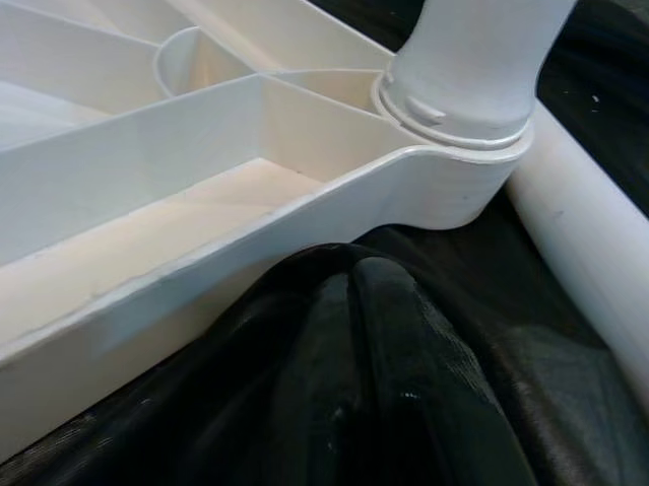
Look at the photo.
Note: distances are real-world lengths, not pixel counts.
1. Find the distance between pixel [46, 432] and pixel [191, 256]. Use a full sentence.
From pixel [46, 432] to pixel [191, 256] it is 5.5 cm.
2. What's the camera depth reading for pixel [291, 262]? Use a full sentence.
In this image, the depth of pixel [291, 262] is roughly 10.5 cm.
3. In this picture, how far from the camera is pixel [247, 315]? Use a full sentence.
The camera's distance to pixel [247, 315] comes out to 9.7 cm.
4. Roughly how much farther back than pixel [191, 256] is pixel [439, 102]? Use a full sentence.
Taking pixel [191, 256] as the reference, pixel [439, 102] is farther away by 4.8 cm.
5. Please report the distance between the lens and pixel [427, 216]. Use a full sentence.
Pixel [427, 216] appears at a camera distance of 15.2 cm.
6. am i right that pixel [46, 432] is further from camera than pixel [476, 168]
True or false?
False
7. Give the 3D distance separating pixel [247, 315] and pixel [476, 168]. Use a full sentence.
As the crow flies, pixel [247, 315] to pixel [476, 168] is 8.6 cm.
